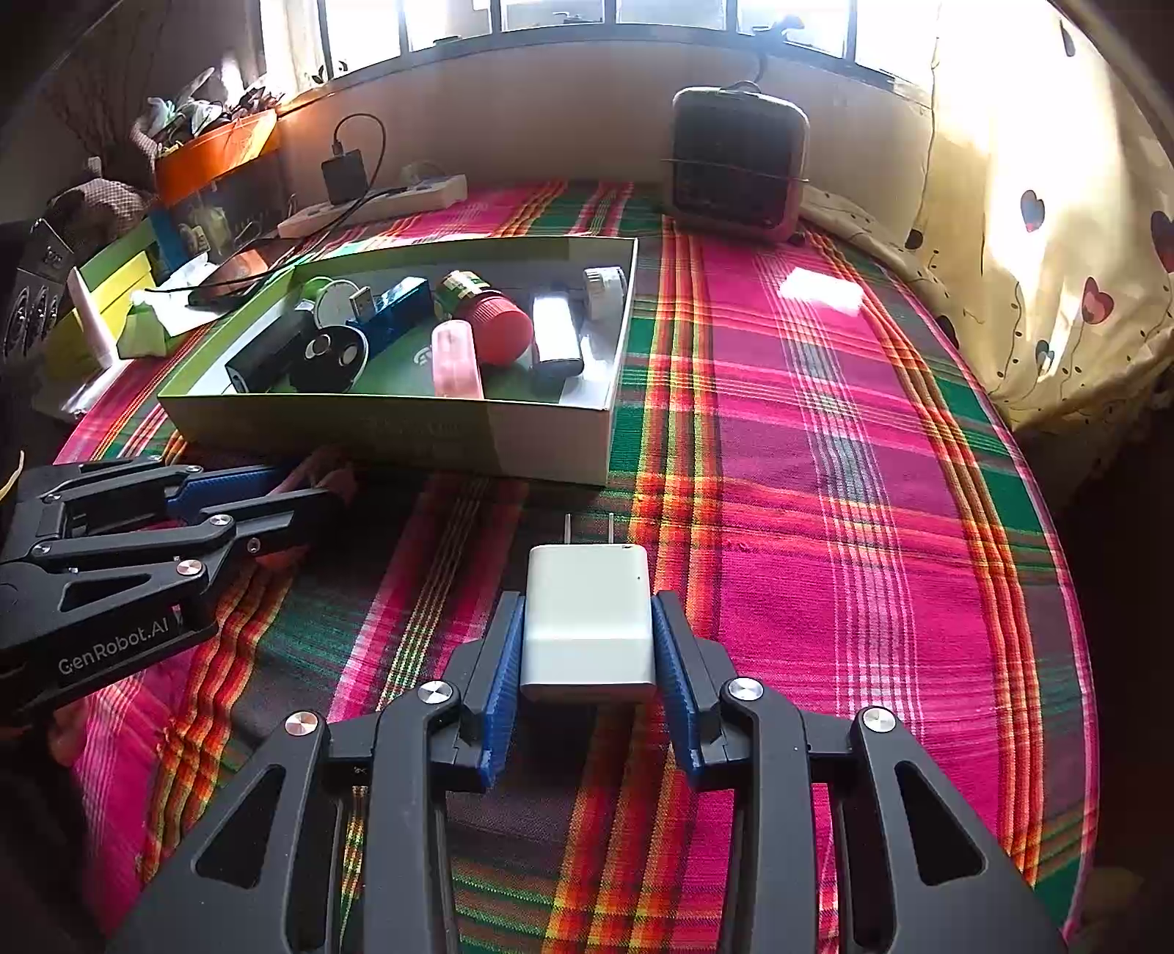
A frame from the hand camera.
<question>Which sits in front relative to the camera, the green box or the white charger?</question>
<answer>The white charger.</answer>
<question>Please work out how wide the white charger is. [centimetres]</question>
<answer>3.1 centimetres.</answer>
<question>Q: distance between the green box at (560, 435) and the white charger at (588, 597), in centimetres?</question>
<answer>5.5 centimetres.</answer>
